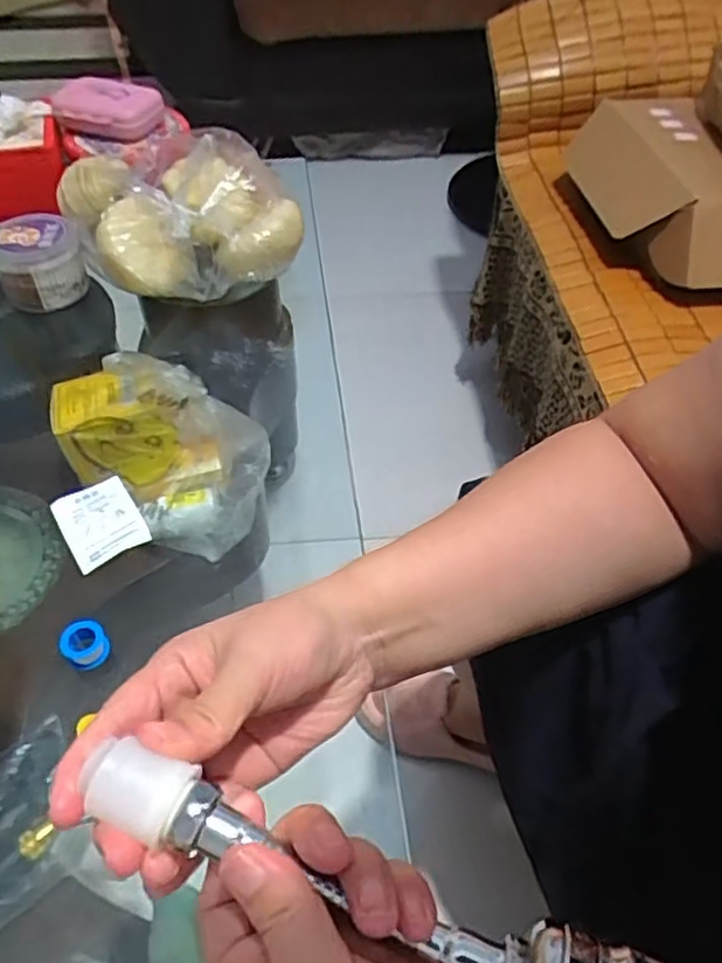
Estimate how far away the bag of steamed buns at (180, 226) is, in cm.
65.1
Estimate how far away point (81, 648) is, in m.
0.41
